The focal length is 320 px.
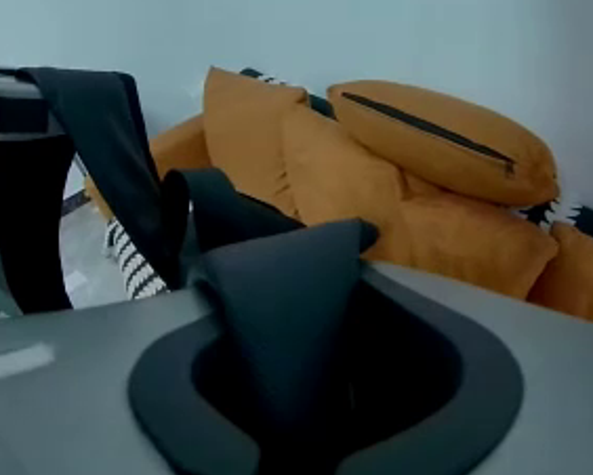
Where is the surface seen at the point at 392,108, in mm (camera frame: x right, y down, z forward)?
(133, -174, 402)

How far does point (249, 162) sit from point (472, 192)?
588mm

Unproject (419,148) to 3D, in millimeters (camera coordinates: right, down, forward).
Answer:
(162, -111, 389)

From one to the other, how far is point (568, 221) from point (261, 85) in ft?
2.305

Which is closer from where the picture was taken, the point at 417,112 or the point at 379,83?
the point at 417,112

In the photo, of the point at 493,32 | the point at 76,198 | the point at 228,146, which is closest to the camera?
the point at 493,32

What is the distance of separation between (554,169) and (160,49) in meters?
1.770

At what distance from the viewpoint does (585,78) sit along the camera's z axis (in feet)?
0.813

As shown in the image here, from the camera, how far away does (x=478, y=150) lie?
0.322m

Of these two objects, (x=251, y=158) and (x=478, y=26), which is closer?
(x=478, y=26)

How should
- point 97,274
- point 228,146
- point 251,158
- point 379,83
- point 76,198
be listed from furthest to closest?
point 76,198 → point 97,274 → point 228,146 → point 251,158 → point 379,83

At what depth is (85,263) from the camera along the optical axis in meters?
1.551

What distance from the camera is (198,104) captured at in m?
1.669

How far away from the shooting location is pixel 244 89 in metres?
0.764

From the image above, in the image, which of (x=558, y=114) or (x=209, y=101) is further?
(x=209, y=101)

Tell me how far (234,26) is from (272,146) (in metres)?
0.506

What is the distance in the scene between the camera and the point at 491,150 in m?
0.311

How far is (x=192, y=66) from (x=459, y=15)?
5.082 feet

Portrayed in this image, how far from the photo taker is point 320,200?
558mm

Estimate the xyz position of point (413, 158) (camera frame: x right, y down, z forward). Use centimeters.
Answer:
(16.1, -10.2, 41.2)

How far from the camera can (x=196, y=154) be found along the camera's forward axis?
1097mm

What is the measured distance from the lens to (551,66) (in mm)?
269

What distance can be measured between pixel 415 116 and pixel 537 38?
0.188 m
